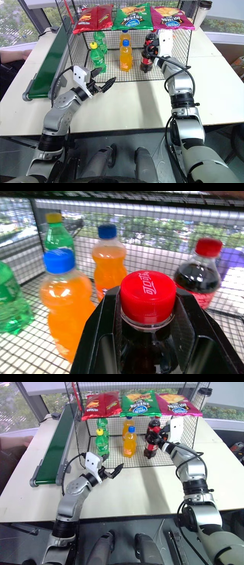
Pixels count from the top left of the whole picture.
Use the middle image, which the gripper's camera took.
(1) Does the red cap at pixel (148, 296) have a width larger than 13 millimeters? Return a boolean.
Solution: True
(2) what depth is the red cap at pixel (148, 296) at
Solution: Approximately 0.072 meters.
